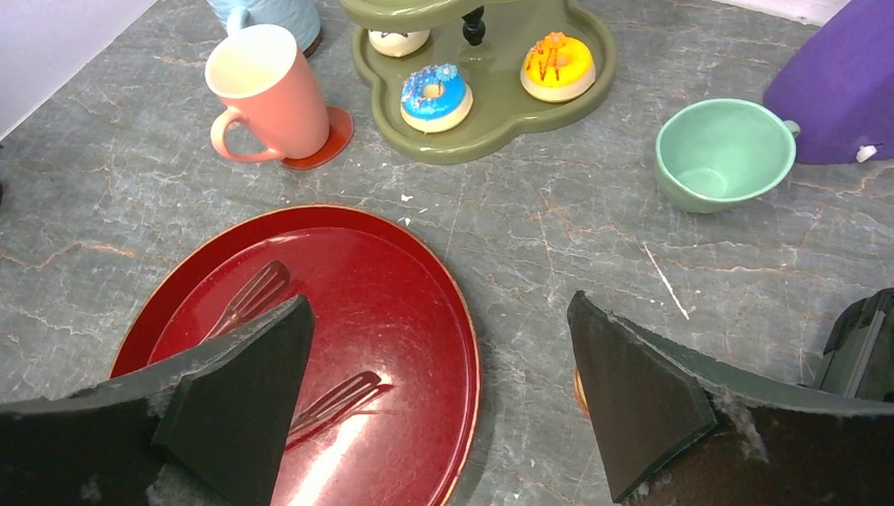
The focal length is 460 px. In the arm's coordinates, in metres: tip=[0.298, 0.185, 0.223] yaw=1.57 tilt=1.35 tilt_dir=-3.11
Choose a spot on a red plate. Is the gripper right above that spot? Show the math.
Red plate: at (383, 459)
Spot straight below the gripper: (484, 402)
Offset right in the picture ≈ -0.075 m
Offset up in the picture ≈ -0.038 m
Picture right, in the arm's axes = (cos(yaw), sin(yaw)) = (cos(1.57), sin(1.57)) = (0.001, 1.000)
Picture up, in the arm's axes = (-sin(yaw), cos(yaw)) = (-1.000, 0.001)
Move = offset right × picture right + offset up × picture up = -0.075 × (0.001, 1.000) + (-0.038) × (-1.000, 0.001) = (0.038, -0.075) m
New position = tip + move = (0.298, 0.185) + (0.038, -0.075) = (0.336, 0.110) m
Distance to move = √(0.038² + (-0.075)²) = 0.084 m
Lined up (within 0.02 m)? 0.084 ≥ 0.02, so no
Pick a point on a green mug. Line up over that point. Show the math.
Green mug: at (724, 142)
Spot straight below the gripper: (484, 402)
Offset right in the picture ≈ 0.204 m
Offset up in the picture ≈ 0.190 m
Picture right, in the arm's axes = (cos(yaw), sin(yaw)) = (cos(1.57), sin(1.57)) = (0.001, 1.000)
Picture up, in the arm's axes = (-sin(yaw), cos(yaw)) = (-1.000, 0.001)
Move = offset right × picture right + offset up × picture up = 0.204 × (0.001, 1.000) + 0.190 × (-1.000, 0.001) = (-0.190, 0.204) m
New position = tip + move = (0.298, 0.185) + (-0.190, 0.204) = (0.108, 0.389) m
Distance to move = √((-0.190)² + 0.204²) = 0.279 m
Lined up to begin with (within 0.02 m)? 0.279 ≥ 0.02, so no
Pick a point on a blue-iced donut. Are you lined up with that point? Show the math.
Blue-iced donut: at (435, 95)
Spot straight below the gripper: (484, 402)
Offset right in the picture ≈ -0.032 m
Offset up in the picture ≈ 0.276 m
Picture right, in the arm's axes = (cos(yaw), sin(yaw)) = (cos(1.57), sin(1.57)) = (0.001, 1.000)
Picture up, in the arm's axes = (-sin(yaw), cos(yaw)) = (-1.000, 0.001)
Move = offset right × picture right + offset up × picture up = -0.032 × (0.001, 1.000) + 0.276 × (-1.000, 0.001) = (-0.276, -0.032) m
New position = tip + move = (0.298, 0.185) + (-0.276, -0.032) = (0.022, 0.153) m
Distance to move = √((-0.276)² + (-0.032)²) = 0.278 m
Lined up (within 0.02 m)? 0.278 ≥ 0.02, so no
